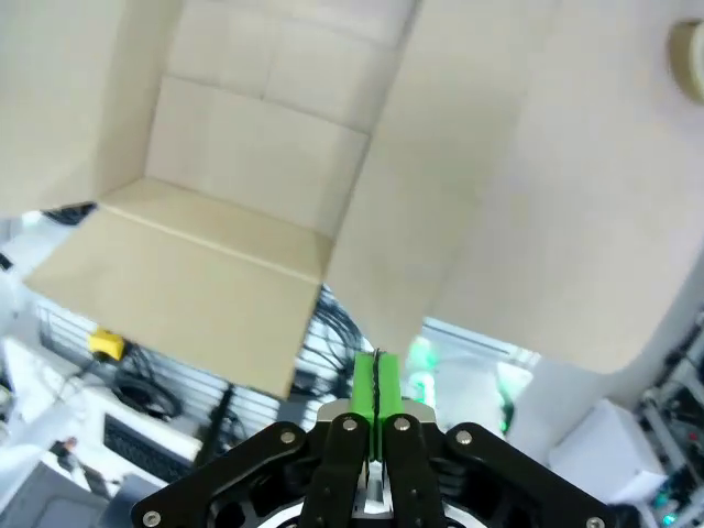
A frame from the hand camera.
- the point at <227, 129> camera distance: 15.9 in
- depth to the point at <387, 315>: 11.0 in
- depth of the point at <433, 61>: 10.2 in
- lens-to-point at <594, 118> distance: 14.4 in
- depth margin the point at <532, 271> over the point at <431, 188>: 7.9 in
